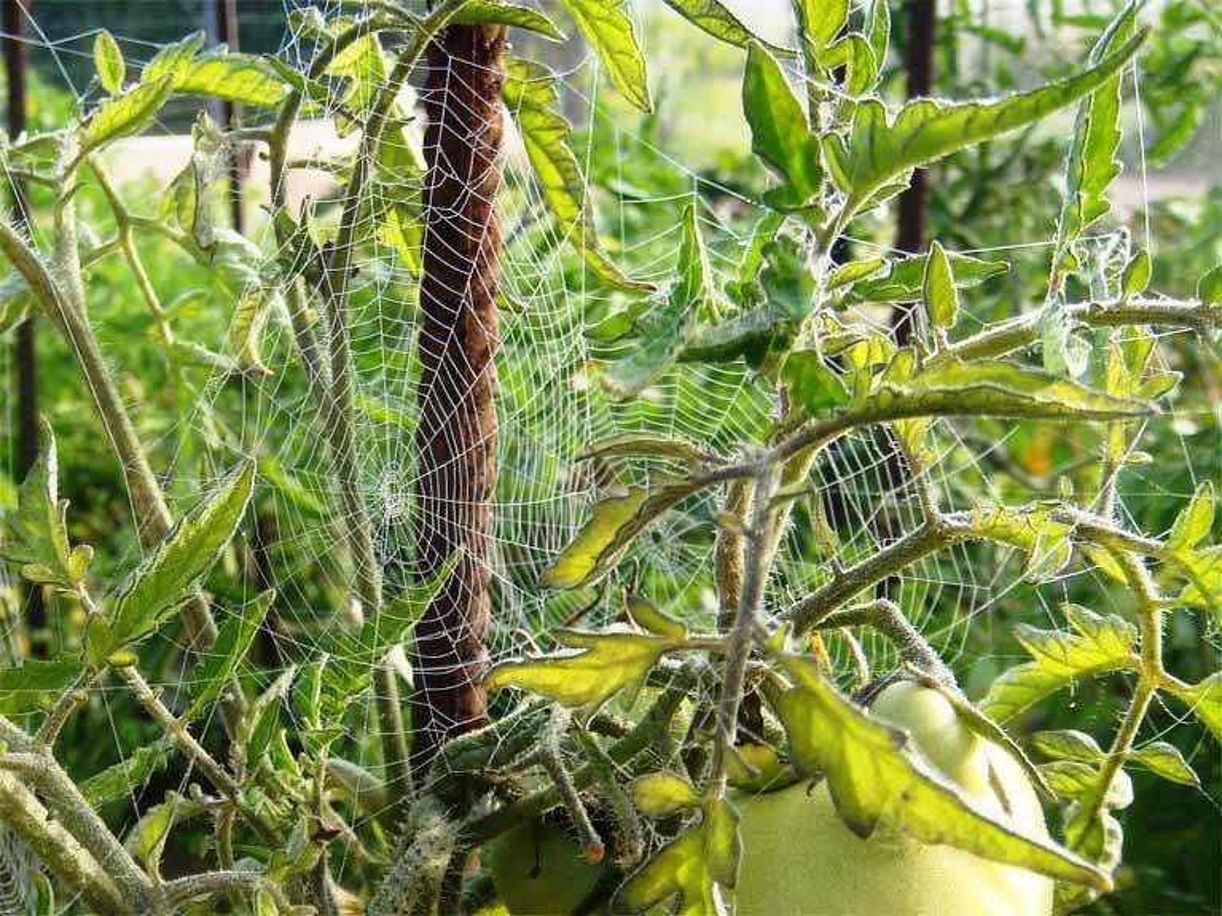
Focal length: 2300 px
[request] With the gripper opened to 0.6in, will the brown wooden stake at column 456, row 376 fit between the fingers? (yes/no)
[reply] No
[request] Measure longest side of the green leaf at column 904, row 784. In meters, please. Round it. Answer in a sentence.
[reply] Measured along its longest side, the green leaf at column 904, row 784 is about 0.10m.
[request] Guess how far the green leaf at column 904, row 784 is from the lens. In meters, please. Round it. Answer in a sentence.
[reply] The green leaf at column 904, row 784 lies at roughly 0.61m from the camera.
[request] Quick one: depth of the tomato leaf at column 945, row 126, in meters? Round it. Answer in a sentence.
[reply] The depth of the tomato leaf at column 945, row 126 is 0.64m.
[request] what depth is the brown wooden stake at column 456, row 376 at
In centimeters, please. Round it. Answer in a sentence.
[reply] The brown wooden stake at column 456, row 376 lies at roughly 91cm from the camera.
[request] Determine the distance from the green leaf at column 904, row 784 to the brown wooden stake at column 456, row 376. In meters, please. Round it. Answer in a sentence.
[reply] The distance separating the green leaf at column 904, row 784 and the brown wooden stake at column 456, row 376 is roughly 0.35m.
